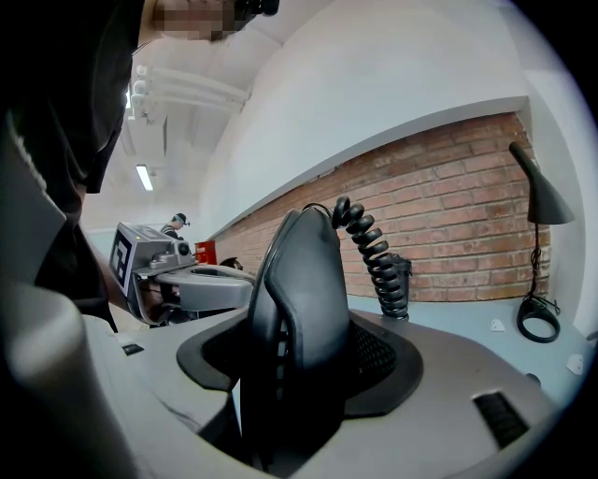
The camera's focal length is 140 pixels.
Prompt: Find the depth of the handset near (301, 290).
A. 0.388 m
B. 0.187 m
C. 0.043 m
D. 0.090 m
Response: D.

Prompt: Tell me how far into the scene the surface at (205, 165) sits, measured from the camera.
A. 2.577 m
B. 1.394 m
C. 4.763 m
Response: A.

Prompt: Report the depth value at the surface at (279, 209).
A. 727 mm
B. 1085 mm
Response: B.

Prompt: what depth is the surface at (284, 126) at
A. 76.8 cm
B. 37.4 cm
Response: A.

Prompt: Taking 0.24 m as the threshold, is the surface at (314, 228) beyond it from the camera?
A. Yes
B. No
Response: B.

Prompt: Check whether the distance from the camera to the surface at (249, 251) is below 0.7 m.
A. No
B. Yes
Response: A.

